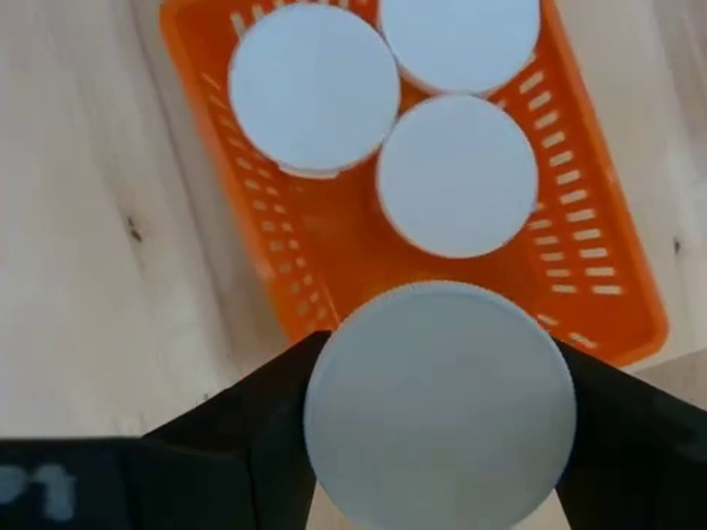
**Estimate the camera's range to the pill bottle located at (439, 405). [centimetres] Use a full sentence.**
The distance from the camera to the pill bottle located at (439, 405) comes out to 7.5 cm.

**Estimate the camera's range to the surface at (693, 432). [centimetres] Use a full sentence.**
The distance from the camera to the surface at (693, 432) comes out to 5.8 cm.

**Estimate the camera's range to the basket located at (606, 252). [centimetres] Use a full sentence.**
The distance from the camera to the basket located at (606, 252) comes out to 15.6 cm.

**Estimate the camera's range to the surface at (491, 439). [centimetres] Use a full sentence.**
The distance from the camera to the surface at (491, 439) comes out to 7.5 cm.

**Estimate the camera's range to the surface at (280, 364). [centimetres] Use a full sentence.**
The distance from the camera to the surface at (280, 364) comes out to 8.8 cm.

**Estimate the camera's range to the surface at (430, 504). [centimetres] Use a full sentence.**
The distance from the camera to the surface at (430, 504) comes out to 7.6 cm.

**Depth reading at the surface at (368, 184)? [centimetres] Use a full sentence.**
The scene depth at the surface at (368, 184) is 19.6 cm.

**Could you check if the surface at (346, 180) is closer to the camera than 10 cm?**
no

